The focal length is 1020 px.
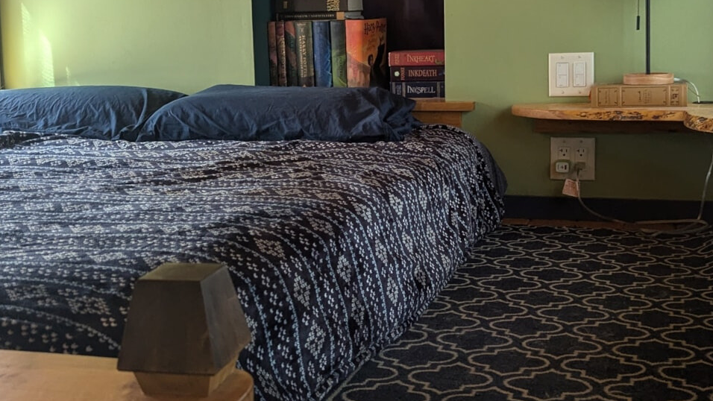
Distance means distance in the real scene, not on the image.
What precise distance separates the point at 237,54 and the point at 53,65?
0.87 meters

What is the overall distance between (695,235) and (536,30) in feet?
3.28

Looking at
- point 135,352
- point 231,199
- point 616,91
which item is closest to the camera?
point 135,352

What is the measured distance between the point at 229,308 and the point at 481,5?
3.26 meters

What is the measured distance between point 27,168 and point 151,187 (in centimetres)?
57

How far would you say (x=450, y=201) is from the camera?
3337 mm

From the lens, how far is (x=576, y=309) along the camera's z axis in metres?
2.89

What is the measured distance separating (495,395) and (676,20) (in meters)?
2.11

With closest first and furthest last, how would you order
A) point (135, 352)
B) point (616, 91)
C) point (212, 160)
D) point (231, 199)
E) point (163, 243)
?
1. point (135, 352)
2. point (163, 243)
3. point (231, 199)
4. point (212, 160)
5. point (616, 91)

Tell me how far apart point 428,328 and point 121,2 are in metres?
2.33

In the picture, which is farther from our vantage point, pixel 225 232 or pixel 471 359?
pixel 471 359

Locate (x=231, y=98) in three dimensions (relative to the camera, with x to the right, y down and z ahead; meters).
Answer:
(-0.46, -0.38, 3.74)

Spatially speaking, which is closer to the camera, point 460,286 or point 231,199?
point 231,199

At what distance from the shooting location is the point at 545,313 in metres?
2.87

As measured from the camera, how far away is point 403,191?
2877mm

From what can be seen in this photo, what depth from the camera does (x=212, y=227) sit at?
2.06m

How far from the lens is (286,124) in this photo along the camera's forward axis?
11.9ft

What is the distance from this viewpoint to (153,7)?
4333mm

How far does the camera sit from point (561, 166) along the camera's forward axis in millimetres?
4040

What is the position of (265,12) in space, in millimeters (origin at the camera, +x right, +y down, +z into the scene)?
(-388, -804, 4318)

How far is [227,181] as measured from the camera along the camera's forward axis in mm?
2732

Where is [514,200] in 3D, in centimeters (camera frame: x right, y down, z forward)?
(65, 0, 415)
